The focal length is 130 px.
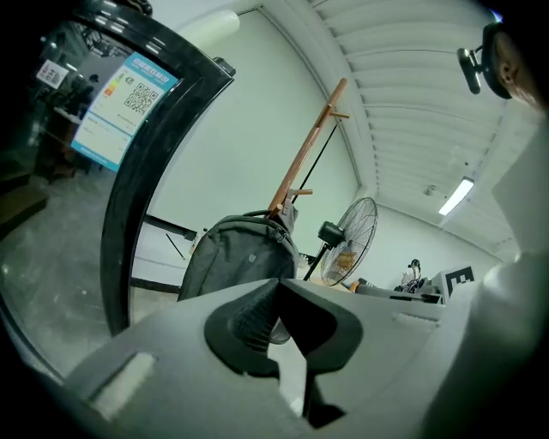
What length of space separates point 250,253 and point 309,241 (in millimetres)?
1835

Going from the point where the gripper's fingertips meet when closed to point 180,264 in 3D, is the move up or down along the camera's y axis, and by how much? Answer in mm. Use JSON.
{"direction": "down", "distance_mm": 279}

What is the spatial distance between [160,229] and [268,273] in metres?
0.98

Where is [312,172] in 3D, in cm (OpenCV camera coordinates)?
(46.3, -56.6, 153.9)

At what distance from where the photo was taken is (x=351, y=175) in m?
2.25

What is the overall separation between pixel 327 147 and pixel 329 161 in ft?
0.68

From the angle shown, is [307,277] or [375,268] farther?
[375,268]

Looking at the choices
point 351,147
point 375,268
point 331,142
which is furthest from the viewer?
point 375,268

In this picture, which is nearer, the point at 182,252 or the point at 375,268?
the point at 182,252

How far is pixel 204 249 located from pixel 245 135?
94.8 centimetres

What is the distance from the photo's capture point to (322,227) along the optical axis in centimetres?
96.5

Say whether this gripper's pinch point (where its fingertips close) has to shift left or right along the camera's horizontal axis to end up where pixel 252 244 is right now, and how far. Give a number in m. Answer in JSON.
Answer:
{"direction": "left", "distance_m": 0.073}

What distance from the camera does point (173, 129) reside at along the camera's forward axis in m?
0.09

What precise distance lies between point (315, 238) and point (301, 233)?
45.3cm

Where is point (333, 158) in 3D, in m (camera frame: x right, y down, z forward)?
(0.838, -0.871, 1.698)

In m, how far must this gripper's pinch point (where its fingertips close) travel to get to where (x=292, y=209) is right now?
0.33

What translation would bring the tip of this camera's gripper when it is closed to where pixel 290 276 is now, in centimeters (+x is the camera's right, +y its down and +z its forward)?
(3.0, 10.0, 20.9)

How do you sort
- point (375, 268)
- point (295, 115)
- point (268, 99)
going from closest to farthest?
point (268, 99)
point (295, 115)
point (375, 268)

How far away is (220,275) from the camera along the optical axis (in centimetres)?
31.4

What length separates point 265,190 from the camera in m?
1.22

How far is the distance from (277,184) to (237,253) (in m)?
1.04

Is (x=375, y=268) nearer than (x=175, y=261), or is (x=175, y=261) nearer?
(x=175, y=261)

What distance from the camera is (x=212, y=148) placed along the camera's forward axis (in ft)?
2.64

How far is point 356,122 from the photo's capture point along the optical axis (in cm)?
141.3

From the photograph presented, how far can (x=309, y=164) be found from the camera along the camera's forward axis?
4.756 feet

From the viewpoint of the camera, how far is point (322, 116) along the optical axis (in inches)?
14.95

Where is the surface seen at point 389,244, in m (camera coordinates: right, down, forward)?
(2.961, 0.700, 2.686)
